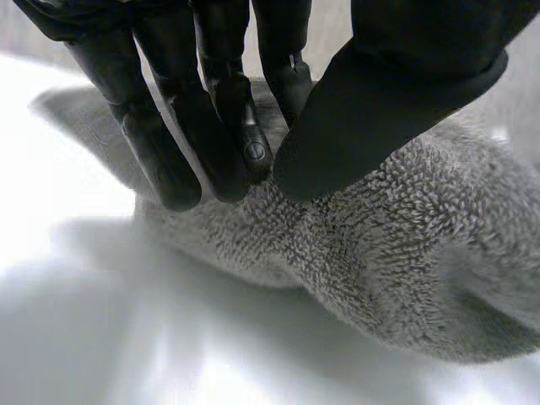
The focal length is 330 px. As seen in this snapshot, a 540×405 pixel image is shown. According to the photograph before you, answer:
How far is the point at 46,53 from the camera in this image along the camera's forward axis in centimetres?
62.8

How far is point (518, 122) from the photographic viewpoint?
33.42 inches

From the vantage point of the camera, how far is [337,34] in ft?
2.27

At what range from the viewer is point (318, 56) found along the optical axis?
71.1cm

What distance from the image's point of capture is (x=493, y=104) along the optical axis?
80.9 centimetres

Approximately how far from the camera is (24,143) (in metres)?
0.37
